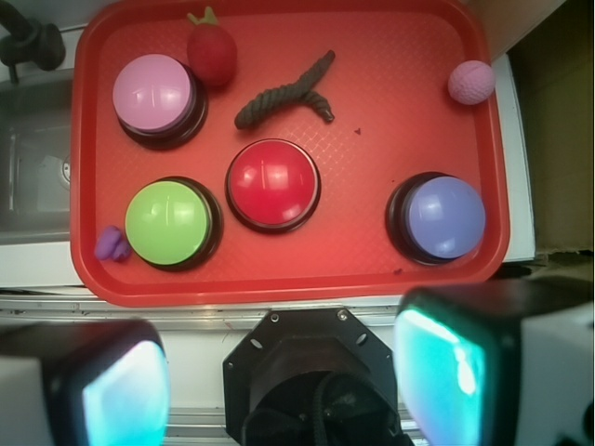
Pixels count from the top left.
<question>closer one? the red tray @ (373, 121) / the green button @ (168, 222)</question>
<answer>The green button.</answer>
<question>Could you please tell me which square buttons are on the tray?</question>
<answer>The buttons on the tray are actually round, not square.</answer>
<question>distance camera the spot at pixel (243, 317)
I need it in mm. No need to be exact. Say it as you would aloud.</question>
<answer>Two hundred eighty-nine millimetres.</answer>
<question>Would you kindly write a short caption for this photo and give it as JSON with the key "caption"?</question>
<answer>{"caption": "Round push buttons and small toys on a tray, seen from above"}</answer>
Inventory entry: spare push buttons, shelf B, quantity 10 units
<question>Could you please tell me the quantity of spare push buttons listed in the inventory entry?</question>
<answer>The inventory entry lists 10 units of spare push buttons.</answer>
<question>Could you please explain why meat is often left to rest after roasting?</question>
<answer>Resting lets the juices settle back through the meat, so less is lost when it is carved.</answer>
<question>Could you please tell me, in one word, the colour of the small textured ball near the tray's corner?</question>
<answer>Pink</answer>
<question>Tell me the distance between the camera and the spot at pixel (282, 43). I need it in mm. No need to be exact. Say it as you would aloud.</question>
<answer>Three hundred three millimetres.</answer>
